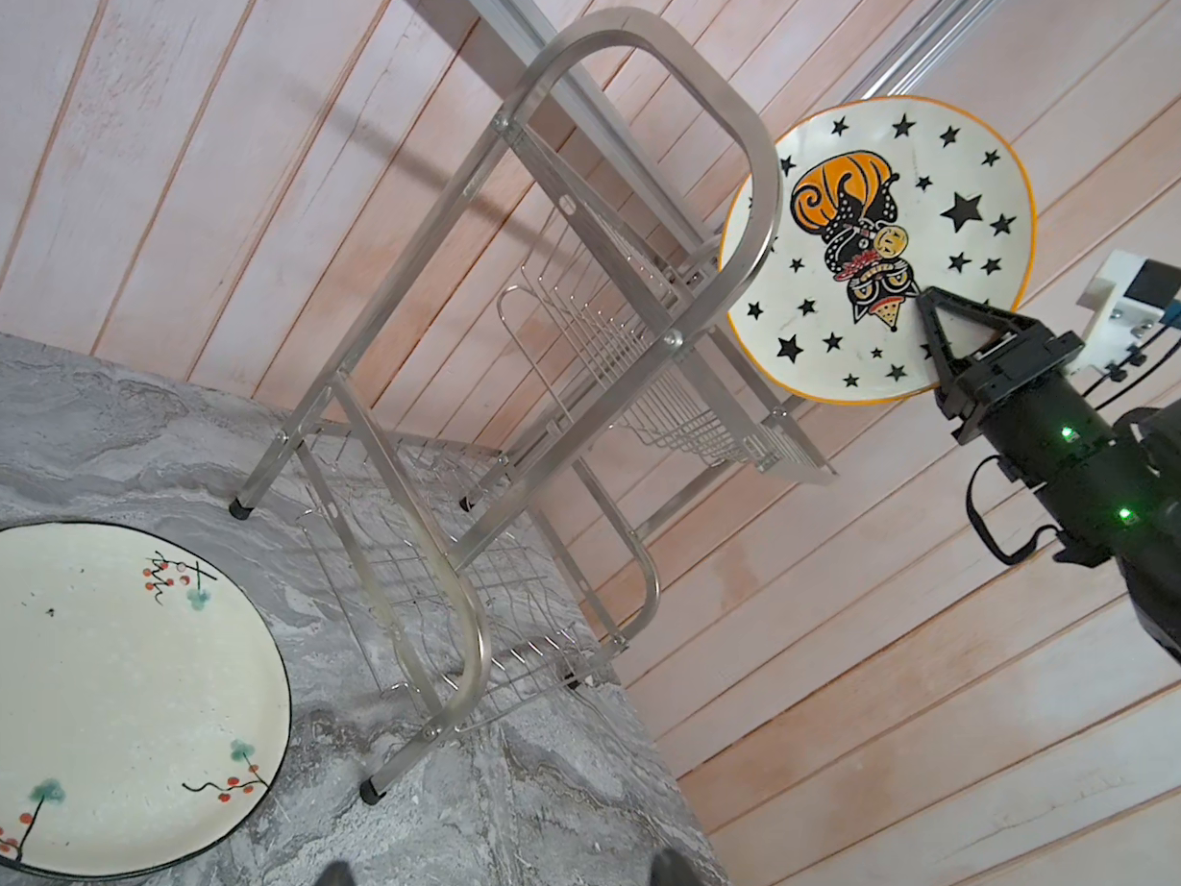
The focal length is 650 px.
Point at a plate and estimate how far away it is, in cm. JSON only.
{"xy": [76, 676], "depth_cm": 34.6}
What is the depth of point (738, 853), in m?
0.751
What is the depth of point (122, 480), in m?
0.454
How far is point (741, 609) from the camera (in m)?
0.777
